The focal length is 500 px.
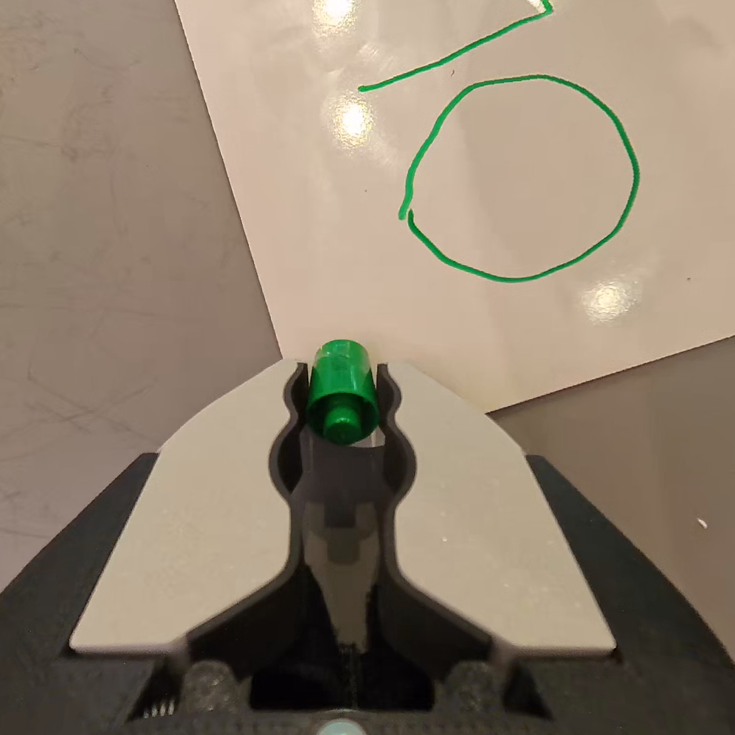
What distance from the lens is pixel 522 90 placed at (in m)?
0.18

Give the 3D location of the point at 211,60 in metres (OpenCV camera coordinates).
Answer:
(-0.053, -0.101, 0.175)

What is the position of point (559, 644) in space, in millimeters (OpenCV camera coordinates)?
(24, 35, 61)

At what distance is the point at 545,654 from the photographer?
0.06 m

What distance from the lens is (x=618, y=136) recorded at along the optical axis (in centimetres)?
17.3

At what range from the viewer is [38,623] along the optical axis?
0.06m

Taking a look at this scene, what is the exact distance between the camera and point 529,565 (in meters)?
0.07

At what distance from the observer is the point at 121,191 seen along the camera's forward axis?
16.1 cm

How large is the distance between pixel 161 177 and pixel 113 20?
62mm

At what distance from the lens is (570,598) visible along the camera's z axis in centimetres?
6.7

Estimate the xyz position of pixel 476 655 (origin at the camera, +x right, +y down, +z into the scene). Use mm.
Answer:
(14, 37, 62)

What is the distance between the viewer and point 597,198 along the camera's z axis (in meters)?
0.17

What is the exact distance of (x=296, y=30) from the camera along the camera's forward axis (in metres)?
0.18
